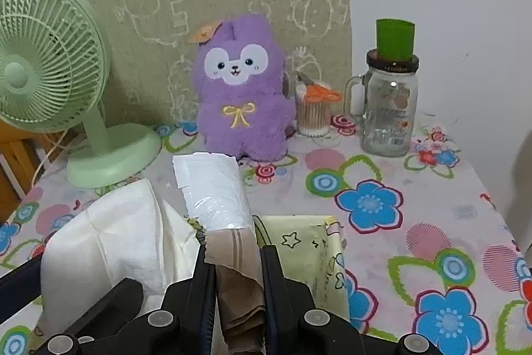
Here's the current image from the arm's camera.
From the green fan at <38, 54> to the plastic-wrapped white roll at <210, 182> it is 0.310m.
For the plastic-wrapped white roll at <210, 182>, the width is 0.026m.
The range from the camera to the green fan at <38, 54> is 0.305m.
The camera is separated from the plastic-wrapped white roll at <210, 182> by 0.135m.
